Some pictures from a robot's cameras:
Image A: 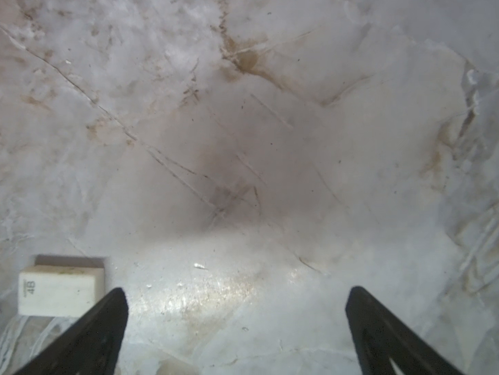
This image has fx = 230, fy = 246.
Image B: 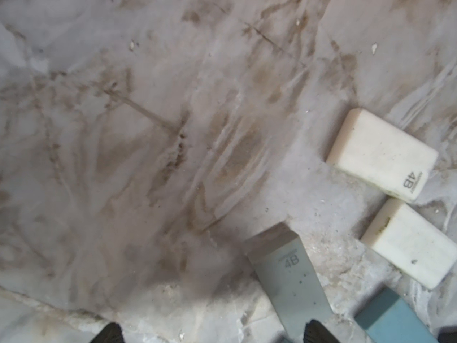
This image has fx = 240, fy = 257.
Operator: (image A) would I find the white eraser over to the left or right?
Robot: left
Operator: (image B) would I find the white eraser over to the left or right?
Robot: right
